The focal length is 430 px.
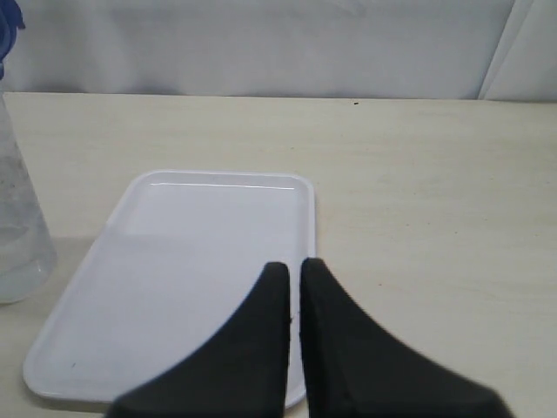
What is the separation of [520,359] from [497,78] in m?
0.461

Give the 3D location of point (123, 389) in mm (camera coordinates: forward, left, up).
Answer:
(290, 103, -131)

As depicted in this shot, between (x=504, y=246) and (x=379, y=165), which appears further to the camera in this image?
(x=379, y=165)

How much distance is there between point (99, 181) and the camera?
1.585 feet

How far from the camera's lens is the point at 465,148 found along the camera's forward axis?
558 mm

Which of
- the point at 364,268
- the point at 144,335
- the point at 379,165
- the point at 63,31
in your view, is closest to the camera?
the point at 144,335

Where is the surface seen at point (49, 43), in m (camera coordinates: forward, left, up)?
(0.643, 0.339, 0.224)

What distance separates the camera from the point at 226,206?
45.0 cm

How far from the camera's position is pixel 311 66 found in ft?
2.118

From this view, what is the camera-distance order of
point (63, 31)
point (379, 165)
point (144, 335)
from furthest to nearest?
point (63, 31), point (379, 165), point (144, 335)

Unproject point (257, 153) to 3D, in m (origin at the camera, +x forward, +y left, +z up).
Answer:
(0.539, 0.026, 0.051)

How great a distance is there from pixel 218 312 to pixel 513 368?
0.719 feet

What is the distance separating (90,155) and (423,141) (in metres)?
0.425

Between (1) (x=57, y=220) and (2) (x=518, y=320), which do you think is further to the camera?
(1) (x=57, y=220)

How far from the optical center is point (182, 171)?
19.08 inches

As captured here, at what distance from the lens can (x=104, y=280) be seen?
0.365 metres

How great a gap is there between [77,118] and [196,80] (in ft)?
0.591

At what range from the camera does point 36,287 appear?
35.9 centimetres

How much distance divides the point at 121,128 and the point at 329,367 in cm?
57.7

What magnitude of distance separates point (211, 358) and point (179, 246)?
34.2 centimetres

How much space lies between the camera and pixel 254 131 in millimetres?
585

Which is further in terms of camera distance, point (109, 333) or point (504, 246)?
point (504, 246)

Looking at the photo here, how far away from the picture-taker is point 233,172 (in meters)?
0.483
